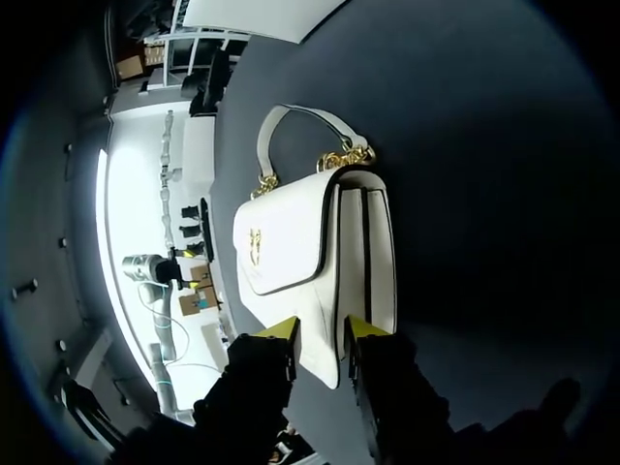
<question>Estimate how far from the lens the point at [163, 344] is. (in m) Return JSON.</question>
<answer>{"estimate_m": 0.671}</answer>
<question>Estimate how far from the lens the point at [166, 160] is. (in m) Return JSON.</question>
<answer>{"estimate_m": 1.718}</answer>
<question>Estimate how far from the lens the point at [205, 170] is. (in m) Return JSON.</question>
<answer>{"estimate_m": 0.715}</answer>
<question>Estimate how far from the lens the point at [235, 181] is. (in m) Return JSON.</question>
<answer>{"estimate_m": 0.438}</answer>
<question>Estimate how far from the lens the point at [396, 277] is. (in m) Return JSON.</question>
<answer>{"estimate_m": 0.124}</answer>
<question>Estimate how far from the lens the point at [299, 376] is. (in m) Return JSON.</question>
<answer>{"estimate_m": 0.306}</answer>
